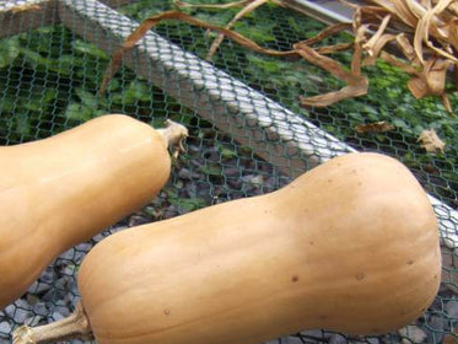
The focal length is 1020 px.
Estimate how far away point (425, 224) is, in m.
0.70
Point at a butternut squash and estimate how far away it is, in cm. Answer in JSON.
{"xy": [260, 268], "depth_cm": 70.9}
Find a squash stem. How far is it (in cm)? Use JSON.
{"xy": [53, 332], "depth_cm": 71.9}
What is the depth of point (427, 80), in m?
0.94
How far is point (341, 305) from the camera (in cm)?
71.7
